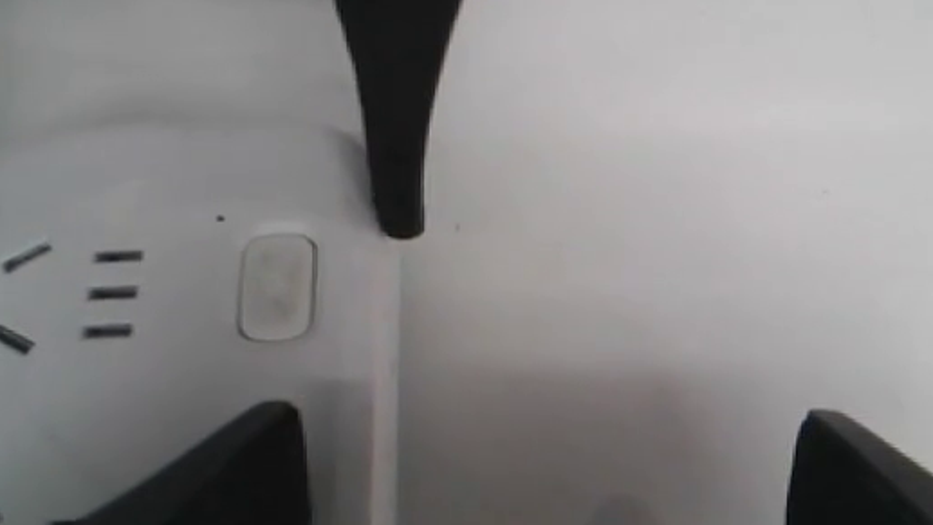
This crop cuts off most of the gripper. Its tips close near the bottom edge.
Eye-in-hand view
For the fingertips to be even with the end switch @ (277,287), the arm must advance 2.0 cm.
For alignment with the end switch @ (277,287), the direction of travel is left.
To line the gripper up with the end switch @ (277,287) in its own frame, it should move 3.9 cm to the left and 2.6 cm up.
